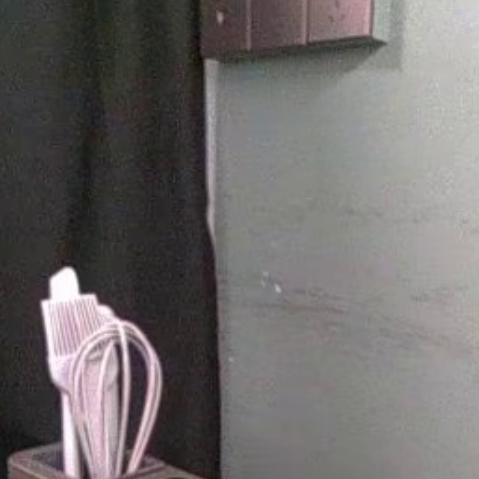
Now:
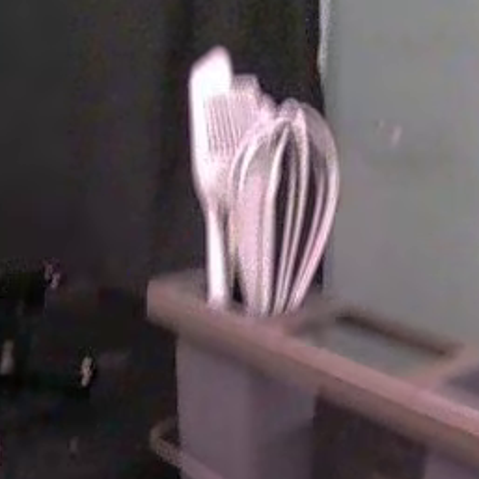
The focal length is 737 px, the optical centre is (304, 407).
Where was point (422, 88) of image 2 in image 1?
[298, 248]
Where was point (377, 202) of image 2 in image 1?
[266, 345]
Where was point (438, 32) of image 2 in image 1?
[309, 202]
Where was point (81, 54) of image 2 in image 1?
out of view
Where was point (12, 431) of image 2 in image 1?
out of view
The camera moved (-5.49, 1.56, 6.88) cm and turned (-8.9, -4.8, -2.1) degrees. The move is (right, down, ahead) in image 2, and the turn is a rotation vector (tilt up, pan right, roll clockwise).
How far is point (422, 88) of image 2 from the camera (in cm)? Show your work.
In image 1: (298, 248)
Lens distortion: small
With the camera's turn undone = (298, 248) rotated by (8.9, 4.8, 2.1) degrees = (369, 123)
Disparity in x = 369 − 422 = -53 px
Pixels from centre = 369 − 304 = 65 px
Depth = (focal length × move right − pixels from centre × move ahead) ÷ disparity = (737 × (-5.49) − 65 × 6.88) ÷ (-53) = (-4046.13 − 447.2) ÷ (-53) = -4493.33 ÷ (-53) = 84.8 cm
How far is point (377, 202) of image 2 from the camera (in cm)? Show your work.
In image 1: (266, 345)
Lens distortion: small
With the camera's turn undone = (266, 345) rotated by (8.9, 4.8, 2.1) degrees = (332, 227)
Disparity in x = 332 − 377 = -45 px
Pixels from centre = 332 − 304 = 28 px
Depth = (focal length × move right − pixels from centre × move ahead) ÷ disparity = (737 × (-5.49) − 28 × 6.88) ÷ (-45) = (-4046.13 − 192.64) ÷ (-45) = -4238.77 ÷ (-45) = 94.2 cm
